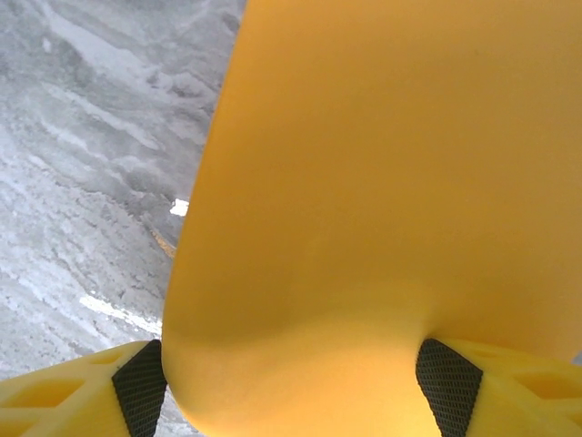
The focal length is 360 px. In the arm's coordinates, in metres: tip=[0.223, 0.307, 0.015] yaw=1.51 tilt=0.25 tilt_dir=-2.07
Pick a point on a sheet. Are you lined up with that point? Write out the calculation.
Sheet: pixel (364, 182)
Spot straight below the gripper: (296, 353)
Offset right in the image ≈ 0.015 m
Offset up in the image ≈ 0.046 m
Image right, in the arm's axes = (cos(yaw), sin(yaw)) = (cos(1.51), sin(1.51)) = (0.061, 0.998)
Image up, in the arm's axes = (-sin(yaw), cos(yaw)) = (-0.998, 0.061)
Move = offset right * image right + offset up * image up = 0.015 * (0.061, 0.998) + 0.046 * (-0.998, 0.061) = (-0.045, 0.018) m
New position = tip + move = (0.223, 0.307) + (-0.045, 0.018) = (0.178, 0.325) m
Length of the move = sqrt((-0.045)^2 + 0.018^2) = 0.048 m
Lined up (within 0.02 m)? 0.048 >= 0.02, so no
